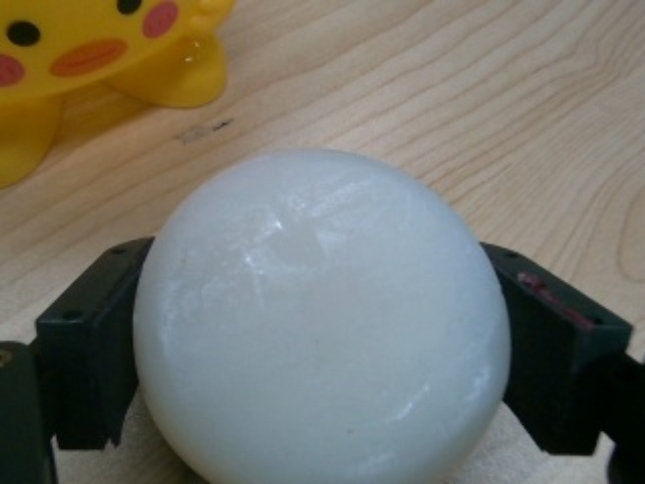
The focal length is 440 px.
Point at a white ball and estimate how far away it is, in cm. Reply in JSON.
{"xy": [321, 339], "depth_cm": 6.7}
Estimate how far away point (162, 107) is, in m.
0.138
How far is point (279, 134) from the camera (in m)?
0.136
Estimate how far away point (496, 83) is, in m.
0.152
